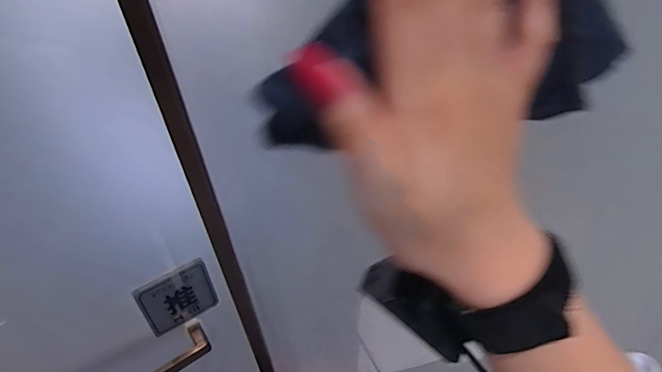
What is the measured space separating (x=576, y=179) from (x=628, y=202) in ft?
0.27

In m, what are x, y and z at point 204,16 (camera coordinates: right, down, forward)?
(-0.138, -0.185, 0.432)

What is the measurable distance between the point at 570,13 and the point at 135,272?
595 millimetres

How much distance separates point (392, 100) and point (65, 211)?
446 millimetres

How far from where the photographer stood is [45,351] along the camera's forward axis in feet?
1.75

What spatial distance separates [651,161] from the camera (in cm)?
60.0

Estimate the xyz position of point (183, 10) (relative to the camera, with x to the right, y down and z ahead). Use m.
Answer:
(-0.150, -0.178, 0.403)

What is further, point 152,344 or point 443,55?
point 152,344

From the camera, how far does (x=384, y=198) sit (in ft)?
0.53

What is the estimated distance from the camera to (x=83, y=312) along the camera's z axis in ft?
1.80

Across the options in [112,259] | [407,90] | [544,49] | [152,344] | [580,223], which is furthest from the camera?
[580,223]

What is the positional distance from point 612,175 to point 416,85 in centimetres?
65.6

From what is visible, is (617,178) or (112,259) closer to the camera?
(112,259)

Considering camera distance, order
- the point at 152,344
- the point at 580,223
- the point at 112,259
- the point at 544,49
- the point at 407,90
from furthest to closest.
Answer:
the point at 580,223 > the point at 152,344 > the point at 112,259 > the point at 544,49 > the point at 407,90

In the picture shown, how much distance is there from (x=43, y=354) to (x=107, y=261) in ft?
0.49

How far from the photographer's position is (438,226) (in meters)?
0.16

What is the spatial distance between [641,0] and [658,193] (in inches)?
11.15

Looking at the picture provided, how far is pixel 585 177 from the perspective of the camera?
0.67m

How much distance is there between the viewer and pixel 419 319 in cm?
20.7

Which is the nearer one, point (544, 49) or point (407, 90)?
point (407, 90)

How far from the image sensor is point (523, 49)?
0.17m

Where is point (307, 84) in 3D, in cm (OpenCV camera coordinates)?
(-0.9, -3.8, 14.8)

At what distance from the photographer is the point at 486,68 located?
0.524 ft
